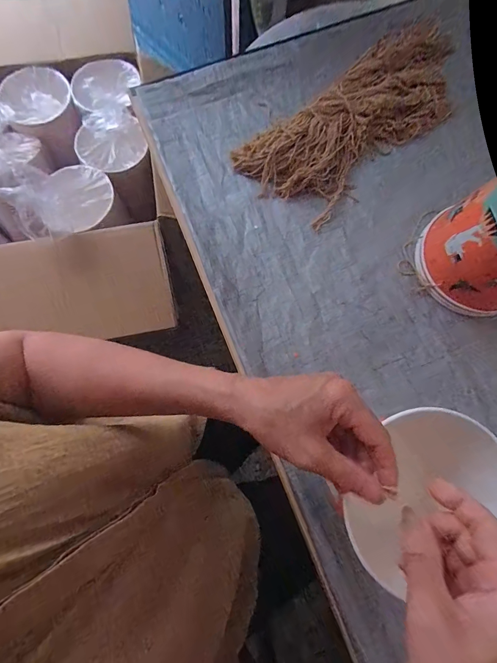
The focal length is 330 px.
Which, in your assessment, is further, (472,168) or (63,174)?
(63,174)

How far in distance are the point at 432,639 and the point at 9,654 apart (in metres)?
0.219

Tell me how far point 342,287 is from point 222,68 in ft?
1.362

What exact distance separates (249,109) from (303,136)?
12.3cm

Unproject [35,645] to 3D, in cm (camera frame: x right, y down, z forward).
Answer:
(-10.4, 15.4, 16.3)

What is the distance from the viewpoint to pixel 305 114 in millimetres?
489

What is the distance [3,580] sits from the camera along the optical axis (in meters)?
0.166

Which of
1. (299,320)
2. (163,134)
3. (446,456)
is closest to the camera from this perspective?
(446,456)

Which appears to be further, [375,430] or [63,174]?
[63,174]

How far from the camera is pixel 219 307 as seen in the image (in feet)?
1.532

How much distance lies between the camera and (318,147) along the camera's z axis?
0.489 metres

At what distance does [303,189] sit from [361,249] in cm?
12.5

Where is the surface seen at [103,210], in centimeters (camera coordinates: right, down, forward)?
(-30.6, -25.6, 70.6)

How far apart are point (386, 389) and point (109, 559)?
14.49 inches

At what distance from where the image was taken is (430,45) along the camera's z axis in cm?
55.3

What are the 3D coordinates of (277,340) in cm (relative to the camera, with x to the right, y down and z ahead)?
(3.9, 1.3, 45.9)

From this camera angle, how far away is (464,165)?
511 millimetres

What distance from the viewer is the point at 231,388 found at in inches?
10.60

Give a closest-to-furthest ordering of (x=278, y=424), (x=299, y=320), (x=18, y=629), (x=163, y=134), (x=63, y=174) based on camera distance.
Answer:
1. (x=18, y=629)
2. (x=278, y=424)
3. (x=299, y=320)
4. (x=163, y=134)
5. (x=63, y=174)

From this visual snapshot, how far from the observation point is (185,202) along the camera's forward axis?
49.8 cm

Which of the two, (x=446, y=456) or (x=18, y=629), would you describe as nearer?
(x=18, y=629)

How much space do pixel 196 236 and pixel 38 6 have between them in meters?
0.990

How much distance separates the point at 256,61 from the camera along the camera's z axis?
55.3cm
